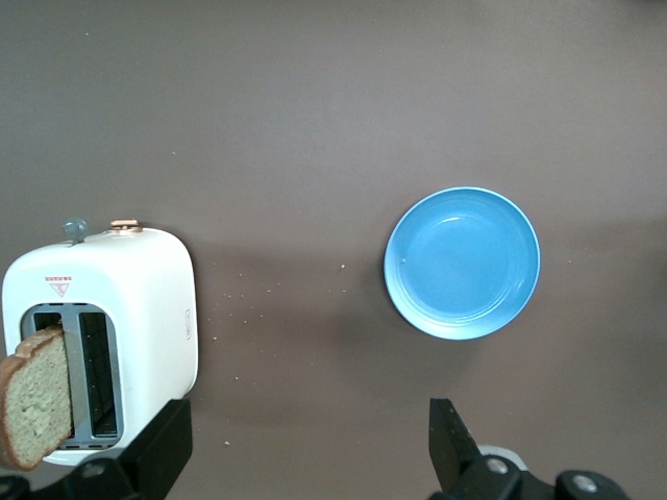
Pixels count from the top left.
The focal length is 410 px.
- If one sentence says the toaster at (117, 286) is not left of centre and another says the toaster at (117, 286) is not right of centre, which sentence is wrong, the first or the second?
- The first.
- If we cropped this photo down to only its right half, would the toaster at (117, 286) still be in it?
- No.
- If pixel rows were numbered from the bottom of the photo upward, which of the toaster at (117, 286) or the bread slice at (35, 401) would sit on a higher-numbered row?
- The toaster.
